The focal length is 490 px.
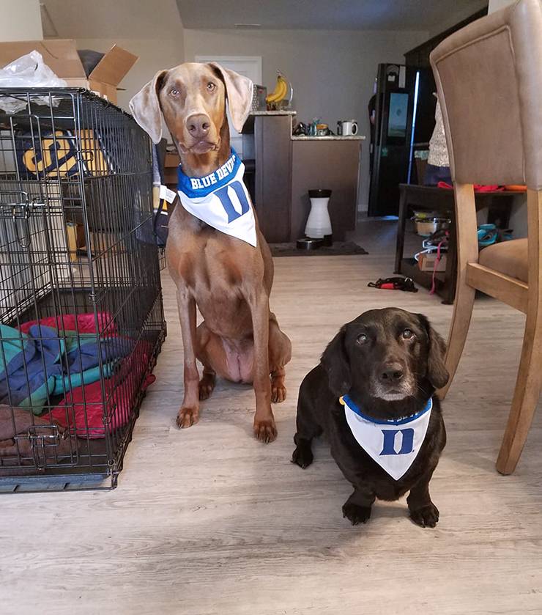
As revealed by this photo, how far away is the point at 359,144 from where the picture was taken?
523cm

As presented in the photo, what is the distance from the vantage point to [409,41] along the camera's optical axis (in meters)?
7.81

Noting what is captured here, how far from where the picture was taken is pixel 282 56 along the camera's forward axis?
7832mm

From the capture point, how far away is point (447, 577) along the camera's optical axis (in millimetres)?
1039

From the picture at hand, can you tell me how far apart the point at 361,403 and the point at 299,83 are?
308 inches

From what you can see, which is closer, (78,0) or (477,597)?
(477,597)

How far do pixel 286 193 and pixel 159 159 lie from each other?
2.02m

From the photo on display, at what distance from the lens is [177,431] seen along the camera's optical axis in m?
1.64

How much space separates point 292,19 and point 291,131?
3.24m

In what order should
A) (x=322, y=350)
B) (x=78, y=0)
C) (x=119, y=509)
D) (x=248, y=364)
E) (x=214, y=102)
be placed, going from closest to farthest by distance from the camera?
(x=119, y=509), (x=214, y=102), (x=248, y=364), (x=322, y=350), (x=78, y=0)

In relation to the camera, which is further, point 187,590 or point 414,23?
point 414,23

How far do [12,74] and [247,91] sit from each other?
895 millimetres

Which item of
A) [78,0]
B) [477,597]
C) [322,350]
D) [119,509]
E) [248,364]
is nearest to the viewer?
[477,597]

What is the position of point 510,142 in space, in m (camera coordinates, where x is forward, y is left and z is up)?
(1.28, -0.63, 0.44)

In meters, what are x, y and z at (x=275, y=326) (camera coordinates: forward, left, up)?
(1.84, -0.02, -0.07)

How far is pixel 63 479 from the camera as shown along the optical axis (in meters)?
1.34

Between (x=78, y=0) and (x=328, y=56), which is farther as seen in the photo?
(x=328, y=56)

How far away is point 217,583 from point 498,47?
1430 mm

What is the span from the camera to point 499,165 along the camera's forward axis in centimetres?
135

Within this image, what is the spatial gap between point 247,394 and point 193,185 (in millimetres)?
826

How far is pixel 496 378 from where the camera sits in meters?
1.97

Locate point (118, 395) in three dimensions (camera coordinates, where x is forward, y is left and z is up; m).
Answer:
(1.54, 0.48, -0.28)

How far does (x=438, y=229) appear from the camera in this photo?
3.50 m
